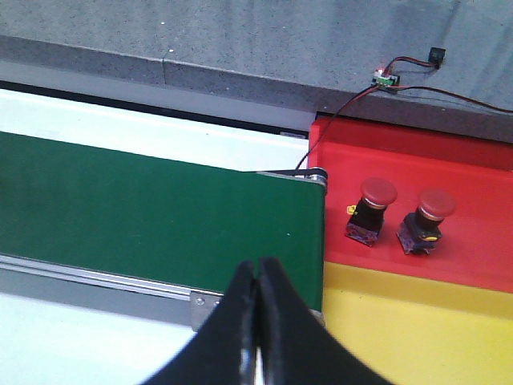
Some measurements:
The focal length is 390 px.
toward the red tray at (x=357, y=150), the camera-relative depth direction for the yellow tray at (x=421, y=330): farther
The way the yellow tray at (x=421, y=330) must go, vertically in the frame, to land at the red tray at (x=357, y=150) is up.
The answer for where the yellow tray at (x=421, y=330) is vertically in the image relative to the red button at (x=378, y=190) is down.
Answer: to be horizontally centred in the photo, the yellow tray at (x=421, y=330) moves left.
